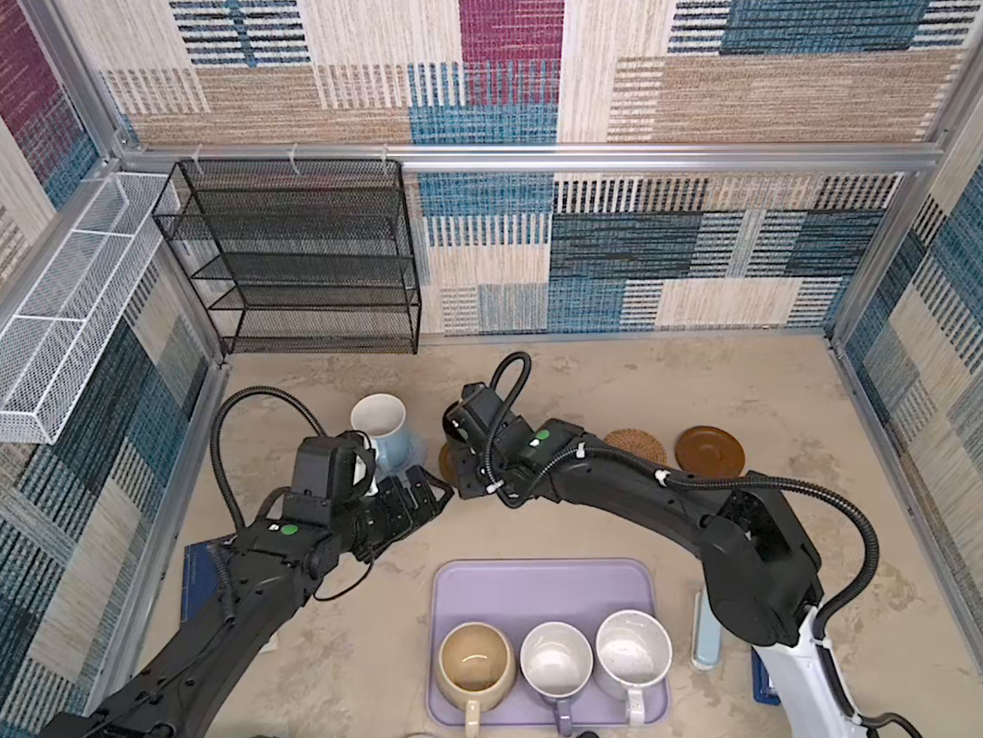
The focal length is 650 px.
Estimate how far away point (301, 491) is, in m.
0.649
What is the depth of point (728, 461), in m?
1.041
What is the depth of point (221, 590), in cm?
53.6
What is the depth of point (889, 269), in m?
1.113
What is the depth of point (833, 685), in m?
0.597
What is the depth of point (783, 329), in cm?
127.5
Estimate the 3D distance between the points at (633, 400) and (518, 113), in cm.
51.2
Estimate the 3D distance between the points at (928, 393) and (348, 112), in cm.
97.7
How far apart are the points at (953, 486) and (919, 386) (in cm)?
17.0
